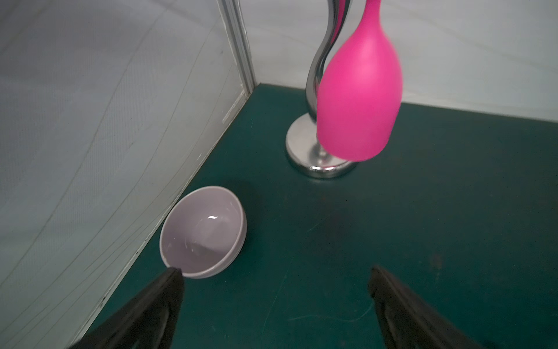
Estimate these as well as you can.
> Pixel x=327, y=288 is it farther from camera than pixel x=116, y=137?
no
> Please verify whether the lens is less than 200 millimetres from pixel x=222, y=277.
no
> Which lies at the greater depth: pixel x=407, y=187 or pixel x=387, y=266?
pixel x=407, y=187
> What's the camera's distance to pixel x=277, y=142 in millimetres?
406 millimetres
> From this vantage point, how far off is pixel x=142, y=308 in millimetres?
72 millimetres
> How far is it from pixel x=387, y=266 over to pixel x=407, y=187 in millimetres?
125 millimetres
